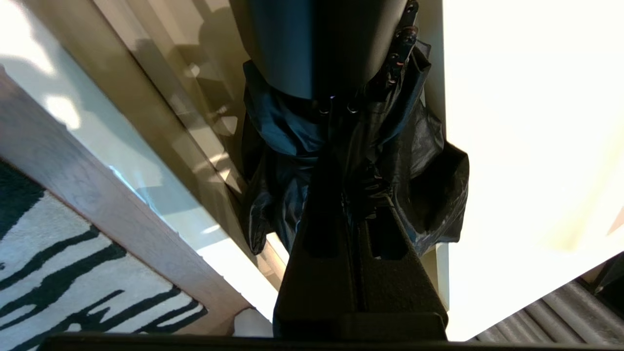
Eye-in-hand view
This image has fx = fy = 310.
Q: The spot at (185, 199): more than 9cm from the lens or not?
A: Yes
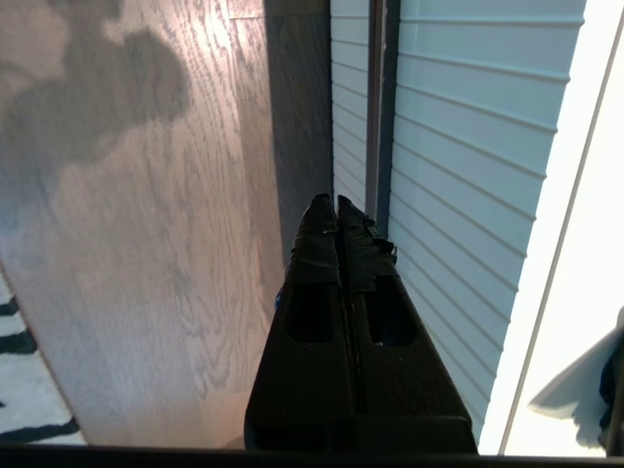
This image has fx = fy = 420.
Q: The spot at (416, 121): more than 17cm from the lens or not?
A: Yes
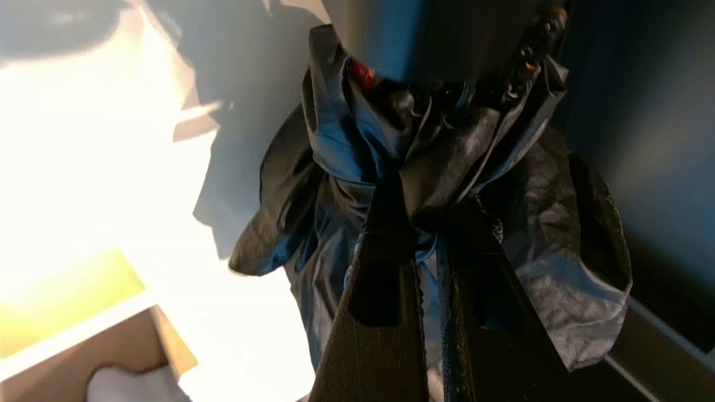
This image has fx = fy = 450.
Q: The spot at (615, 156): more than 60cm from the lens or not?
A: No
